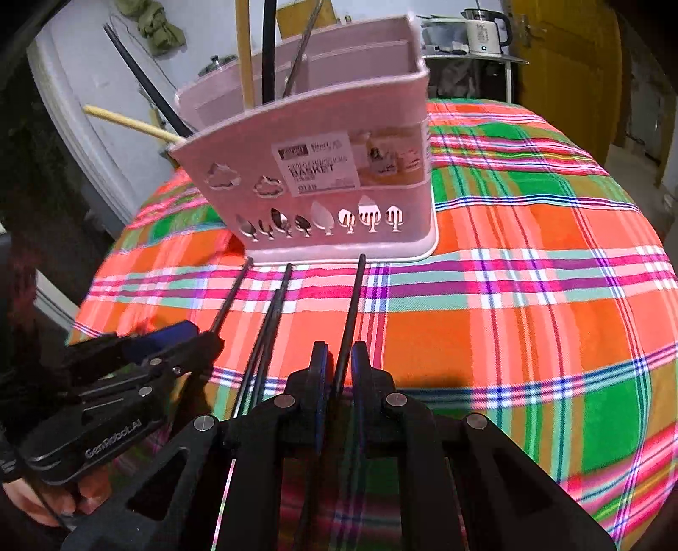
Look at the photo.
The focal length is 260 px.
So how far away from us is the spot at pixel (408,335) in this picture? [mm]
129 mm
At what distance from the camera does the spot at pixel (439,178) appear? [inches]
7.5 in
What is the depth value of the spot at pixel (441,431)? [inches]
2.5 in
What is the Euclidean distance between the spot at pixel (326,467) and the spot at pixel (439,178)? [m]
0.215 m
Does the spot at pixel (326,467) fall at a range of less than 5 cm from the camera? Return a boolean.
false
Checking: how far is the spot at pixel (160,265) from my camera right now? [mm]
232 mm
